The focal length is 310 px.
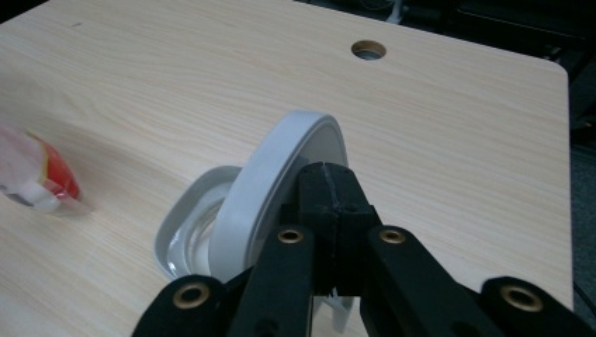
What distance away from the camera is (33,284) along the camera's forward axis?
0.806 feet

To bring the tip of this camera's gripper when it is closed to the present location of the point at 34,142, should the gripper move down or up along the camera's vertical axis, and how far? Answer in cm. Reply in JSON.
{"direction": "up", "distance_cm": 2.7}

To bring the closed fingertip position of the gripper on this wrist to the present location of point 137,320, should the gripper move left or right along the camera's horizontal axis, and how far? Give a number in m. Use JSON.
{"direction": "left", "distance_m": 0.130}

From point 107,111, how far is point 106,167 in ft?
0.290

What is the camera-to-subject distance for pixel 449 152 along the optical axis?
12.63 inches

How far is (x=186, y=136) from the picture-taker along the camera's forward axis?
33.8 centimetres

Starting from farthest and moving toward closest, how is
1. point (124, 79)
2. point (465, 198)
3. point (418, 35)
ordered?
point (418, 35)
point (124, 79)
point (465, 198)

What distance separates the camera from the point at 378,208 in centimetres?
28.3

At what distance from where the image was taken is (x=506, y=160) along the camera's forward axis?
0.313 meters

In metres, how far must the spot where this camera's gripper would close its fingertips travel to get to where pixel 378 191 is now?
0.194

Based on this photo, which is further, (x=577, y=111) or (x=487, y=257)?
(x=577, y=111)

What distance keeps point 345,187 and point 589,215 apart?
49.36 inches

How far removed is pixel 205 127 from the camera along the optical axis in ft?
1.136

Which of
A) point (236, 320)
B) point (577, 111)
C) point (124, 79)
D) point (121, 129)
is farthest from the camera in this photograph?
point (577, 111)

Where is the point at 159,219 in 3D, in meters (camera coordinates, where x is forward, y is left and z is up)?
(0.278, 0.126, -0.047)

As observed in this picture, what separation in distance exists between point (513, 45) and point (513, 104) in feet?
2.658

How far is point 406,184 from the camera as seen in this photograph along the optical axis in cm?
29.8

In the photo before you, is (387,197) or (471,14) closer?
(387,197)

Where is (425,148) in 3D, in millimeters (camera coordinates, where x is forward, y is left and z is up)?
(324, -136, 21)

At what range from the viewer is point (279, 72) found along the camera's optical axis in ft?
1.322

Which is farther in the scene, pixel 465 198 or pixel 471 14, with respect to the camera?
pixel 471 14

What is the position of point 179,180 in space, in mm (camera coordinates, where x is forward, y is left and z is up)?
(304, 118, -12)

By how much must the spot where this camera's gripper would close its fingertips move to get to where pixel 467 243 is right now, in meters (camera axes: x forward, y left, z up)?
(0.149, -0.138, -0.059)

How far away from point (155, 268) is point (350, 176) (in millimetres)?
216

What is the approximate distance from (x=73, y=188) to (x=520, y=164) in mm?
436

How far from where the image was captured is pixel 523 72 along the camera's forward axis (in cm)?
39.7

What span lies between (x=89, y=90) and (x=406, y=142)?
39.5cm
